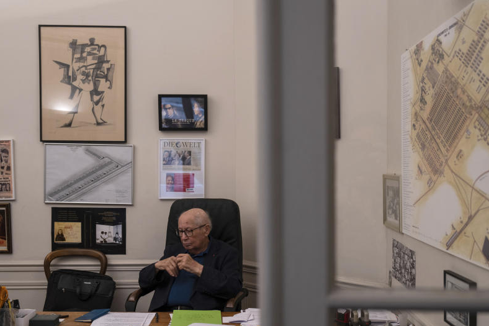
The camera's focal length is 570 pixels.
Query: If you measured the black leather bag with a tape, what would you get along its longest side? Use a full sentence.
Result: The real-world length of the black leather bag comes to approximately 41 cm.
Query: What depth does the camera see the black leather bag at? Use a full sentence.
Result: The range from the camera to the black leather bag is 344 cm.
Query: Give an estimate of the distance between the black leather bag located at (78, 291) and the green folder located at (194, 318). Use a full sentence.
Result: The direct distance between the black leather bag located at (78, 291) and the green folder located at (194, 318) works out to 123 cm.
